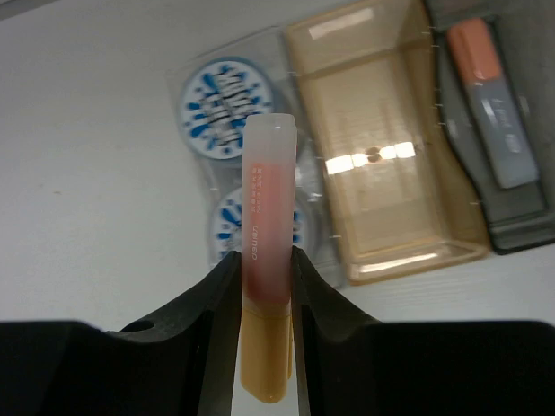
So how far away from us is point (308,176) in this picture?
A. 15.3 cm
B. 50.4 cm
C. 27.7 cm
D. 8.4 cm
-> C. 27.7 cm
Out of point (265,369) and point (16,12), which one is the farther away?
A. point (16,12)
B. point (265,369)
-> A. point (16,12)
I need the actual distance from point (16,12) to point (10,64), not the on-screen one.
A. 11.3 cm
B. 5.2 cm
-> B. 5.2 cm
Need depth of point (359,335) from the camera.
A. 8.3 cm
B. 3.8 cm
C. 18.1 cm
D. 39.6 cm
-> B. 3.8 cm
Can you measure point (359,335) to point (308,176)?
A. 11.2 cm
B. 24.3 cm
C. 16.5 cm
D. 35.8 cm
-> B. 24.3 cm
